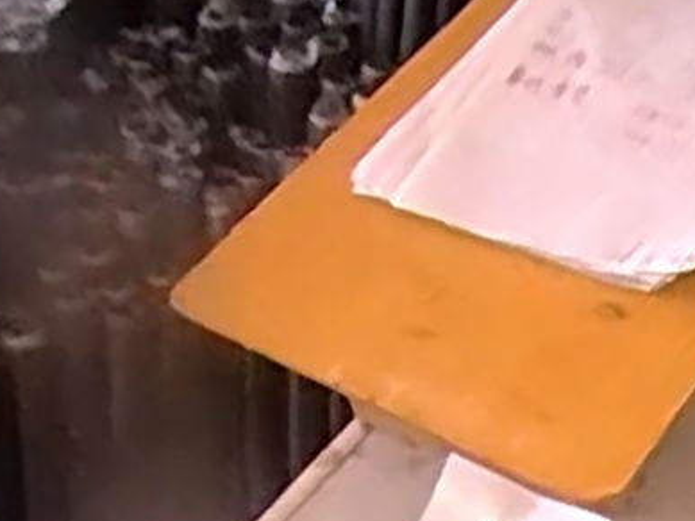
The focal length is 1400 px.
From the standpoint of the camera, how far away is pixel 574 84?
1.836ft

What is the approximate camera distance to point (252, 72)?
35.26 inches

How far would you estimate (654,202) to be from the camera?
50.1 centimetres

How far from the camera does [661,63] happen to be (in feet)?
1.840

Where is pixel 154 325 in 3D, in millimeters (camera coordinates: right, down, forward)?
(-103, 37, 814)

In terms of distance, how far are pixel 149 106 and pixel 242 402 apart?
0.620 ft

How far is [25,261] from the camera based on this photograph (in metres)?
0.807

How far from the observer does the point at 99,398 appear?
85.0 centimetres

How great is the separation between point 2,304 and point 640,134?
40.6 centimetres

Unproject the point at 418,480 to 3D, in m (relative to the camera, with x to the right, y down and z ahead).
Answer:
(0.030, 0.092, 0.584)

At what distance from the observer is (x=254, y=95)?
89.2 centimetres

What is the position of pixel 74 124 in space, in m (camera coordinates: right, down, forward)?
(-0.166, -0.085, 0.939)

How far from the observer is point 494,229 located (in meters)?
0.514

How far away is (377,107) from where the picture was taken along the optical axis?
1.907ft
